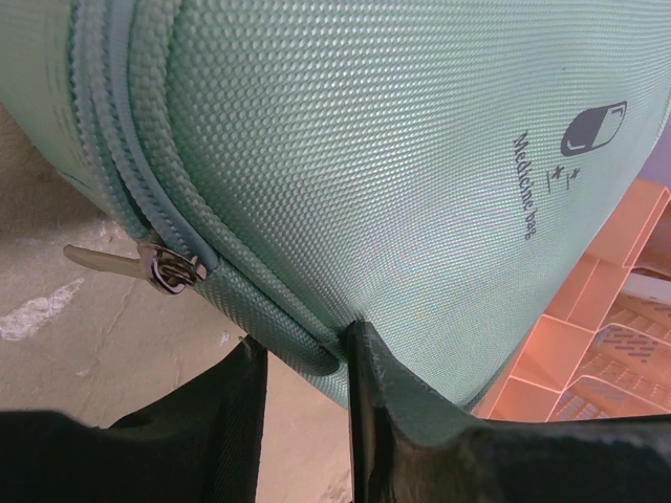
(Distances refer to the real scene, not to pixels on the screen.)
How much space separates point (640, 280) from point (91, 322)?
52.9 cm

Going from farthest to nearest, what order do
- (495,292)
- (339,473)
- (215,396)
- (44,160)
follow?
(339,473) > (495,292) > (44,160) > (215,396)

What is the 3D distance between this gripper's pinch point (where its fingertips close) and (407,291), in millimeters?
33

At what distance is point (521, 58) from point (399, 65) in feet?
0.158

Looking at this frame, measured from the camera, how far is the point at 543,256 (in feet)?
0.666

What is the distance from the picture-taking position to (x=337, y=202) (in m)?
0.110

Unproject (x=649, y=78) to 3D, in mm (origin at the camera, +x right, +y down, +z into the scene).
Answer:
(136, -75, 192)

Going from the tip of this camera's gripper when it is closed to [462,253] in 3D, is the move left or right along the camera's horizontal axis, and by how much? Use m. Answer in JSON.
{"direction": "right", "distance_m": 0.051}

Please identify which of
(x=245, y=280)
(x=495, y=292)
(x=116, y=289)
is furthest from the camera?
(x=495, y=292)

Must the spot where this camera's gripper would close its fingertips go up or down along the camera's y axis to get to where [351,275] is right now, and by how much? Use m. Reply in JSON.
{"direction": "up", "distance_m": 0.020}

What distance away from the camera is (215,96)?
0.083 m

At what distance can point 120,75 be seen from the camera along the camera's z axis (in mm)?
77

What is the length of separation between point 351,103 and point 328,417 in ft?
0.913

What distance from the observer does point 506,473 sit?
1.24 inches

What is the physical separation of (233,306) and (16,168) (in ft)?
0.266

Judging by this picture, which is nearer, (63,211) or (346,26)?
(346,26)

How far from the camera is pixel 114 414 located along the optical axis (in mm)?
193

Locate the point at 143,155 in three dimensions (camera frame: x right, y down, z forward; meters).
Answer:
(-0.036, -0.018, 0.085)

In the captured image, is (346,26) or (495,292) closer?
(346,26)

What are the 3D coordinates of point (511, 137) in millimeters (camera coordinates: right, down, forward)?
(56, -36, 143)

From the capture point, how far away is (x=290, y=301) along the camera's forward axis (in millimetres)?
117

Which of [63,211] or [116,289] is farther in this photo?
[116,289]

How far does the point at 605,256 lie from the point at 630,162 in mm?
257

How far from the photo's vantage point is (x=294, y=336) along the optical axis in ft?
0.408

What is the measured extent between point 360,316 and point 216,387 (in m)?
0.058

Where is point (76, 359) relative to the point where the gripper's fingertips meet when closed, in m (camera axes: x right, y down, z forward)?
(-0.092, 0.015, 0.022)

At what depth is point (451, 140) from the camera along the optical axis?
0.413 ft
